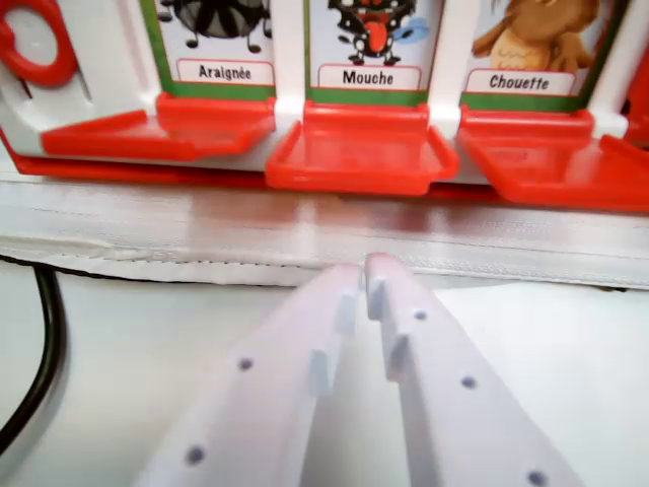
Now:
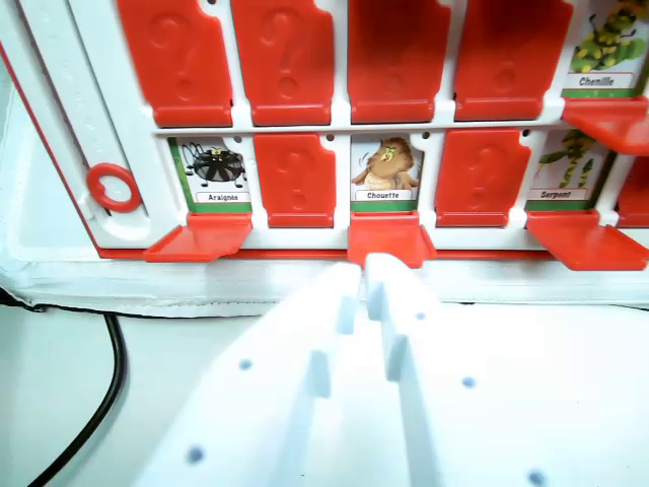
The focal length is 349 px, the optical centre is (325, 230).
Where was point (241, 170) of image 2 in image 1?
[262, 14]
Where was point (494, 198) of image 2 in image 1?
out of view
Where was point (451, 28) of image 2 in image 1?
out of view
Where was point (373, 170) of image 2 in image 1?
[515, 26]
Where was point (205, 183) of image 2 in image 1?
[193, 39]
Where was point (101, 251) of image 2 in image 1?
[20, 160]
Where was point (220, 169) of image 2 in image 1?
[222, 10]
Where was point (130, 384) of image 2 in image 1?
[70, 374]
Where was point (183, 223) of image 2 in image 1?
[148, 110]
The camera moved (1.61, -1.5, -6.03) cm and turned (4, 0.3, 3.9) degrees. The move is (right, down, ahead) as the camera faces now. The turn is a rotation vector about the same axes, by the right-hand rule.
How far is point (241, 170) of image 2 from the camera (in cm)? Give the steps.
In image 1: (262, 14)
Lens distortion: small
Without the rotation = (262, 14) rotated by (-4, -0.3, -3.9) degrees = (249, 51)
Shift in y = 51 - 170 = -119 px
Pixels from centre = 51 - 230 = -179 px
Depth = (focal length * move down - pixels from centre * move ahead) / shift = (349 * (-1.5) - (-179) * (-6.03)) / (-119) = (-523.5 - 1079.37) / (-119) = -1602.87 / (-119) = 13.5 cm
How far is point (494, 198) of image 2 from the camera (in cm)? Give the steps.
In image 1: out of view, so can't triangulate
Estimated depth ~ 12.6 cm
